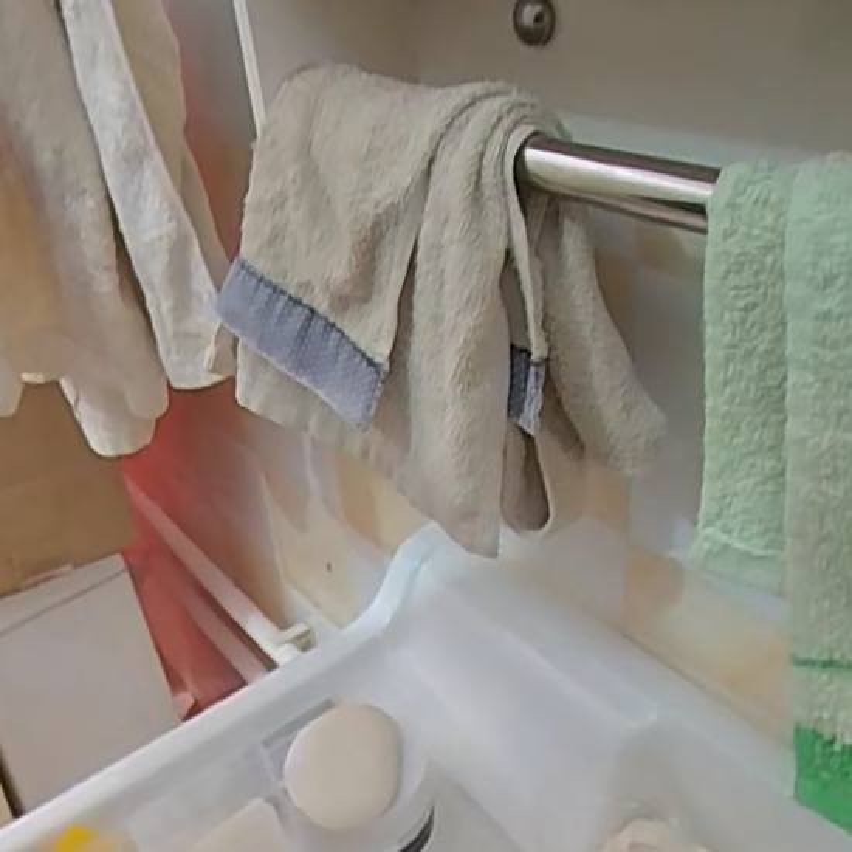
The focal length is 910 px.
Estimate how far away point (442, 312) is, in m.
0.349
